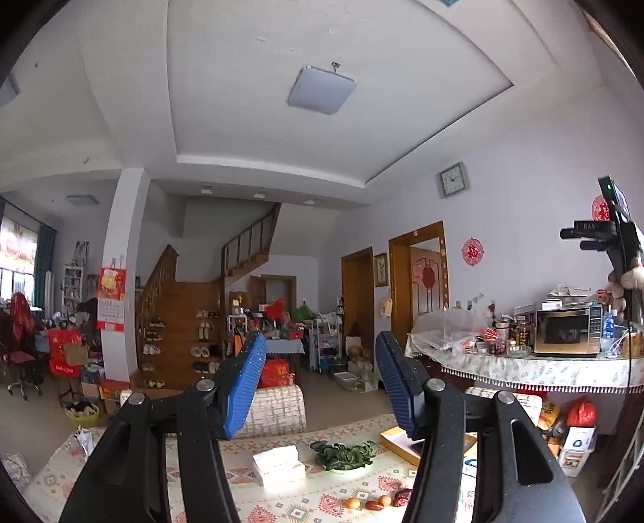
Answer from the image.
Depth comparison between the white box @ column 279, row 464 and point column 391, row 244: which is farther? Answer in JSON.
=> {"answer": "point column 391, row 244"}
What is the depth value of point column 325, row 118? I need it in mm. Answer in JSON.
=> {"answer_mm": 1904}
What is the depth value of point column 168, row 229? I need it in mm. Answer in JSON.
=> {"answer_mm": 4615}
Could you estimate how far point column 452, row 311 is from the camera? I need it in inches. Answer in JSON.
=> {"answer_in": 77.6}
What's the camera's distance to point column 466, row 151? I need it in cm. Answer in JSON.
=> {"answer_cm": 207.0}
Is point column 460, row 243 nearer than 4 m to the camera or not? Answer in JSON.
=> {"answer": true}
